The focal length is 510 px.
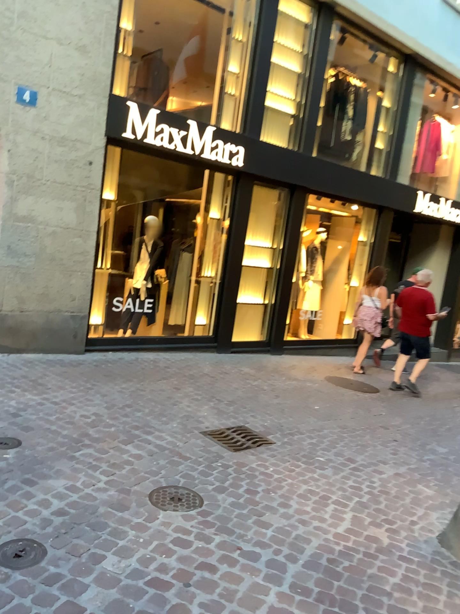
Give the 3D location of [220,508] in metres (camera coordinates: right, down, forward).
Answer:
(-0.05, 1.11, 2.72)

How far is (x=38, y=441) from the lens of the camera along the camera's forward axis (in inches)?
125

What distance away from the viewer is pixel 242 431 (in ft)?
13.4

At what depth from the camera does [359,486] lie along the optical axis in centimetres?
331

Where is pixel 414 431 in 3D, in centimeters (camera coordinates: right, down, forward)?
(172, 122, 472)

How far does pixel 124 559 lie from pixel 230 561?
1.48 ft

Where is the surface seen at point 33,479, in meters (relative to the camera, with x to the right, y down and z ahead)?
(-1.03, 0.95, 2.69)

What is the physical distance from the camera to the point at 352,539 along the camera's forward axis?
257 cm

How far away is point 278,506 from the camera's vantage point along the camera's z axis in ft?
9.35

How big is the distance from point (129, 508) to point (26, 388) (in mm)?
1945

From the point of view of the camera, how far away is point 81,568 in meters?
2.03

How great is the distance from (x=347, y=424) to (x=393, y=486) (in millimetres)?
1247

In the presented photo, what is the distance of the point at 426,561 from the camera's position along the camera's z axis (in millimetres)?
2469

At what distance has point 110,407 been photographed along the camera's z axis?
4.05 metres

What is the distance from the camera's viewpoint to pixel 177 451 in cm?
344
